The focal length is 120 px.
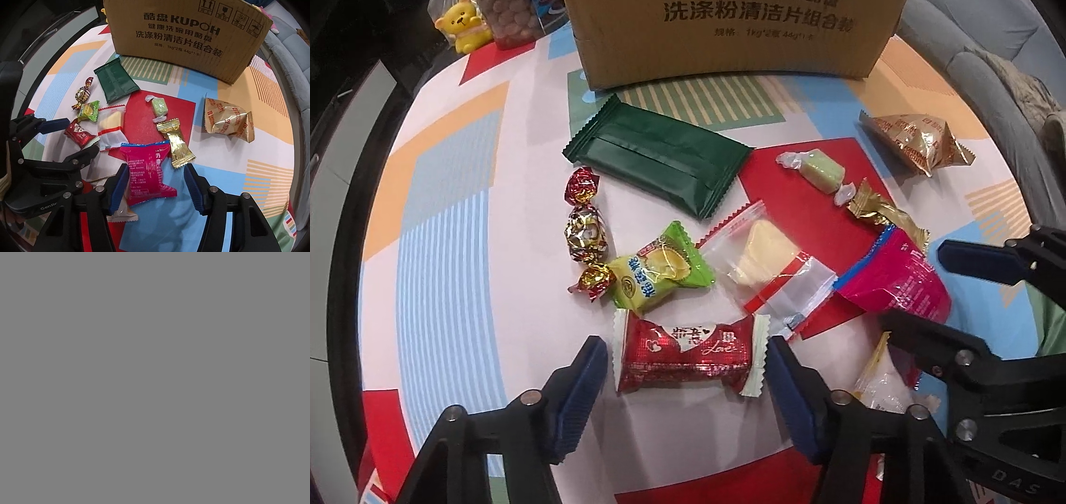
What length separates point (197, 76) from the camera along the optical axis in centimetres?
18.2

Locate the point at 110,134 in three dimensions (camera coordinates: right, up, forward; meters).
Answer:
(-0.058, -0.001, 0.142)

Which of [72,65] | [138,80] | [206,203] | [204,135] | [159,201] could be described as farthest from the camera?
[72,65]

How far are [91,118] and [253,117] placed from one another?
0.870 ft

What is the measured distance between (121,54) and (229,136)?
9.38 inches

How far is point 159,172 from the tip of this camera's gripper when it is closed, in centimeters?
1.7

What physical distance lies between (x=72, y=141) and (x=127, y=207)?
12.7 cm

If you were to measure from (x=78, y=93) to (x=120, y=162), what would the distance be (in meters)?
0.13

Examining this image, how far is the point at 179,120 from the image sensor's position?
0.15 m

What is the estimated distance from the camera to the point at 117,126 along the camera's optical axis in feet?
0.47

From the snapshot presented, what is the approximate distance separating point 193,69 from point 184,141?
133 mm

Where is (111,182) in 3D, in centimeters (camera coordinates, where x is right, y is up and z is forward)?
(-3.5, -3.8, 8.3)

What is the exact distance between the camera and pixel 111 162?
14.4cm

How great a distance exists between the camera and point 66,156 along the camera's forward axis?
0.477 ft

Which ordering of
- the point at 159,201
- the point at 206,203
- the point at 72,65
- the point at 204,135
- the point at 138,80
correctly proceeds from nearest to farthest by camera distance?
the point at 206,203, the point at 159,201, the point at 204,135, the point at 138,80, the point at 72,65

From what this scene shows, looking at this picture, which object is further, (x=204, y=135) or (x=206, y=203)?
(x=204, y=135)

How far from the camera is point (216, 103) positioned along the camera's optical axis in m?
0.14

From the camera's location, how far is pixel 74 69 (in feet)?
0.65

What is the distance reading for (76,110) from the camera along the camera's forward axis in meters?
0.17

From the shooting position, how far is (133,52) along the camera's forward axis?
179mm

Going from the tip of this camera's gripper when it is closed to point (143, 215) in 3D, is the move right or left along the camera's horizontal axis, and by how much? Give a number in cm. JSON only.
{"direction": "left", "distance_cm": 1.8}

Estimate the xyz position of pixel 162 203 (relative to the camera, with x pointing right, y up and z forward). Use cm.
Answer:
(0.6, -8.5, 12.9)

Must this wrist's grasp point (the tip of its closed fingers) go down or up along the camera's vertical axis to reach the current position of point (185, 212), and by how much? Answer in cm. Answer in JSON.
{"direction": "down", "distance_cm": 6.4}

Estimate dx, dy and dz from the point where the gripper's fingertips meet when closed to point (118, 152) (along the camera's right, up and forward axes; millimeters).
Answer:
(-50, 12, 18)

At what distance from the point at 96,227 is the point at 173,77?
0.21 m

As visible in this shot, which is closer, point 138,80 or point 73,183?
point 73,183

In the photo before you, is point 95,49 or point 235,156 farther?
point 95,49
